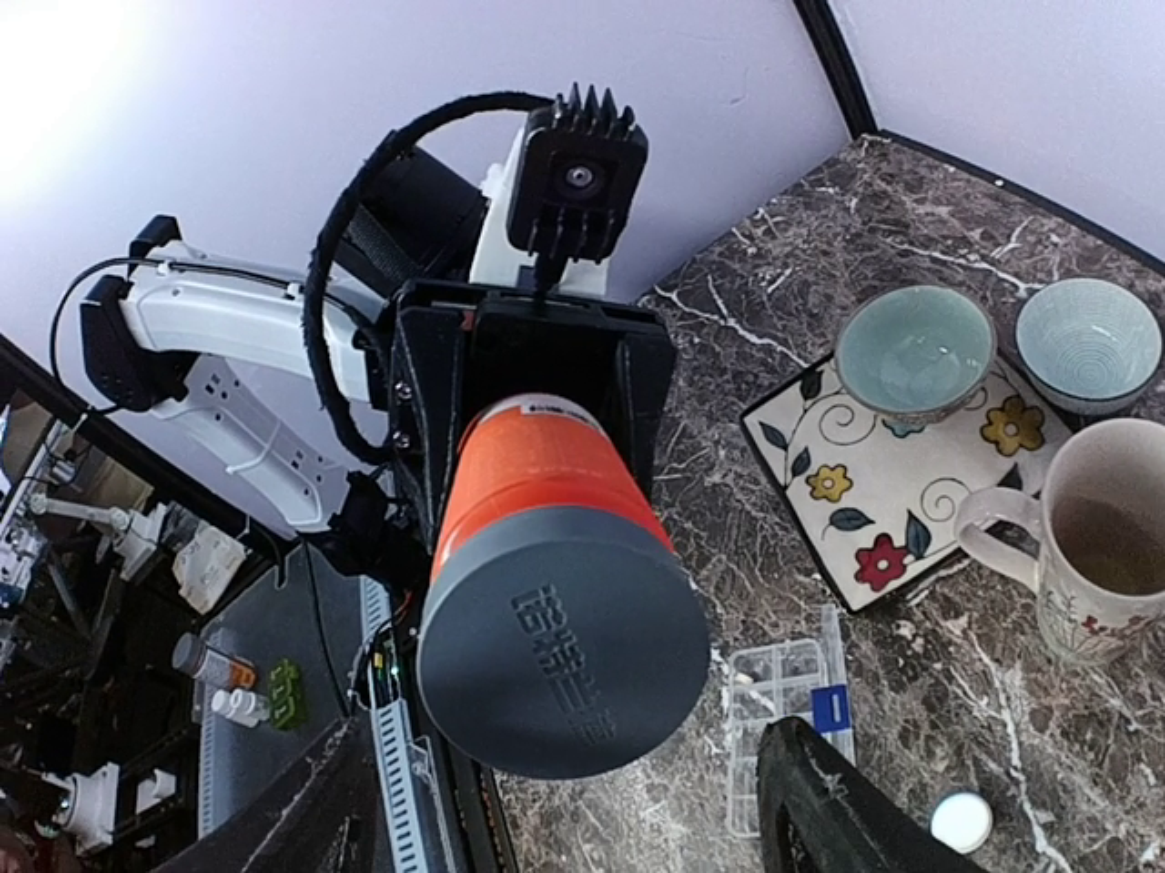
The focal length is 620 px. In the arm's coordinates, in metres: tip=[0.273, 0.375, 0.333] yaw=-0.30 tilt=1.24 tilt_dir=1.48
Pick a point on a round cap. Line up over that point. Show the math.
Round cap: pixel (565, 646)
Spot straight below the gripper: (602, 765)
Gap right in the image: about 0.004 m
Gap up in the image: about 0.016 m
Image right, in the arm's axes = (cos(yaw), sin(yaw)) = (cos(-0.30), sin(-0.30)) = (0.955, -0.296)
Image up, in the arm's axes = (-sin(yaw), cos(yaw)) = (0.296, 0.955)
Move = gap right * image right + gap up * image up = 0.004 * (0.955, -0.296) + 0.016 * (0.296, 0.955) = (0.009, 0.014) m
Target = tip + move = (0.273, 0.375) + (0.009, 0.014) = (0.282, 0.389) m
Distance to move = sqrt(0.009^2 + 0.014^2) = 0.017 m
Lined up before the move (within 0.02 m)? 0.017 < 0.02, so yes
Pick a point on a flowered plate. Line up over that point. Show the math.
Flowered plate: pixel (871, 490)
Spot straight below the gripper: (602, 765)
Gap right in the image: about 0.066 m
Gap up in the image: about 0.226 m
Image right, in the arm's axes = (cos(yaw), sin(yaw)) = (cos(-0.30), sin(-0.30)) = (0.955, -0.296)
Image up, in the arm's axes = (-sin(yaw), cos(yaw)) = (0.296, 0.955)
Move = gap right * image right + gap up * image up = 0.066 * (0.955, -0.296) + 0.226 * (0.296, 0.955) = (0.130, 0.196) m
Target = tip + move = (0.273, 0.375) + (0.130, 0.196) = (0.403, 0.571) m
Distance to move = sqrt(0.130^2 + 0.196^2) = 0.235 m
Lined up before the move (within 0.02 m)? 0.235 >= 0.02, so no
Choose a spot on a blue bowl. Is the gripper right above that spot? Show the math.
Blue bowl: pixel (916, 350)
Spot straight below the gripper: (602, 765)
Gap right in the image: about 0.139 m
Gap up in the image: about 0.303 m
Image right, in the arm's axes = (cos(yaw), sin(yaw)) = (cos(-0.30), sin(-0.30)) = (0.955, -0.296)
Image up, in the arm's axes = (-sin(yaw), cos(yaw)) = (0.296, 0.955)
Move = gap right * image right + gap up * image up = 0.139 * (0.955, -0.296) + 0.303 * (0.296, 0.955) = (0.222, 0.248) m
Target = tip + move = (0.273, 0.375) + (0.222, 0.248) = (0.495, 0.623) m
Distance to move = sqrt(0.222^2 + 0.248^2) = 0.333 m
Lined up (within 0.02 m)? 0.333 >= 0.02, so no
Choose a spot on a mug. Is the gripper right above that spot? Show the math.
Mug: pixel (1085, 491)
Spot straight below the gripper: (602, 765)
Gap right in the image: about 0.178 m
Gap up in the image: about 0.120 m
Image right, in the arm's axes = (cos(yaw), sin(yaw)) = (cos(-0.30), sin(-0.30)) = (0.955, -0.296)
Image up, in the arm's axes = (-sin(yaw), cos(yaw)) = (0.296, 0.955)
Move = gap right * image right + gap up * image up = 0.178 * (0.955, -0.296) + 0.120 * (0.296, 0.955) = (0.206, 0.062) m
Target = tip + move = (0.273, 0.375) + (0.206, 0.062) = (0.479, 0.437) m
Distance to move = sqrt(0.206^2 + 0.062^2) = 0.215 m
Lined up (within 0.02 m)? 0.215 >= 0.02, so no
